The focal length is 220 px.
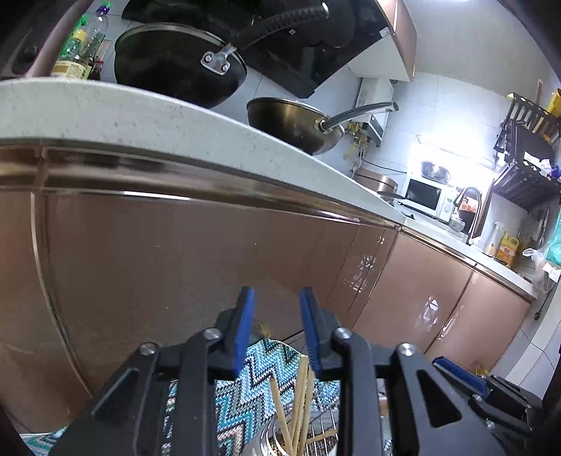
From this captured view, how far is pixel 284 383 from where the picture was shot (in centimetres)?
30.6

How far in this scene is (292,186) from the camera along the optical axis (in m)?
0.276

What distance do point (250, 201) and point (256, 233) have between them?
1.76 inches

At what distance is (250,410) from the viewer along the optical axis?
23.6 centimetres

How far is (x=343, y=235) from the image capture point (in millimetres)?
461

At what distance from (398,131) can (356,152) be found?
43.4cm

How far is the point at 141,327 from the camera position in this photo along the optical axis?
0.638 ft

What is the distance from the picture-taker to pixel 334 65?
713 mm

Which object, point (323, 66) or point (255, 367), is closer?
point (255, 367)

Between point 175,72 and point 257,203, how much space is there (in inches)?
11.62

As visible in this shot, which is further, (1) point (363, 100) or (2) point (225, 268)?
(1) point (363, 100)

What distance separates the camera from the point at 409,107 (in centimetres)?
129.8

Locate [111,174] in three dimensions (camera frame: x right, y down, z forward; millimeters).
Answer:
(-128, -48, 125)

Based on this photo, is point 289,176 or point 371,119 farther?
point 371,119

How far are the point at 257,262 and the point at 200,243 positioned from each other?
0.097m

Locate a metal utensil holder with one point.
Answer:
[270,438]

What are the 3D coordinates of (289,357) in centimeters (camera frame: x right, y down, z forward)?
(2.2, 23.3, 36.7)

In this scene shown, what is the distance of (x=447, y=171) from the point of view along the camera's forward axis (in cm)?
115.7
